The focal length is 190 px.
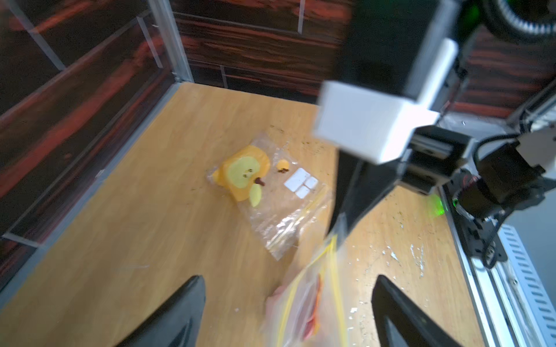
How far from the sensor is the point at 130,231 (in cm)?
34.0

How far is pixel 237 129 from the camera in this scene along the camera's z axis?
19.28 inches

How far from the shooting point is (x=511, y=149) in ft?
1.008

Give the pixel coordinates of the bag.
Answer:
(309, 303)

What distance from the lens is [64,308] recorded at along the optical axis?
10.90 inches

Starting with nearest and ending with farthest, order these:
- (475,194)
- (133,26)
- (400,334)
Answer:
1. (400,334)
2. (475,194)
3. (133,26)

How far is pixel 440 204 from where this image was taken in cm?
41.6

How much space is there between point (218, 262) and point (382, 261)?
11.10 inches

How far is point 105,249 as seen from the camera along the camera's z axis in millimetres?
322

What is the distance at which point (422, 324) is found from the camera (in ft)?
0.200

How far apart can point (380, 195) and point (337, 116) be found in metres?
0.084

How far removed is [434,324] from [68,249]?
482 mm

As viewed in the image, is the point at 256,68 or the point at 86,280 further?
the point at 256,68

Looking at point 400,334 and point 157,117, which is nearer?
point 400,334

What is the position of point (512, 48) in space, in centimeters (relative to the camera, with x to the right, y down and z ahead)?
(52.4, -27.6, 44.8)

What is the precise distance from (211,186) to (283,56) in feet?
1.246

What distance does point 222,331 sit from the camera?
0.904 feet

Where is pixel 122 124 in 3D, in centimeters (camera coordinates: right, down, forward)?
(-37.6, -11.1, 44.9)
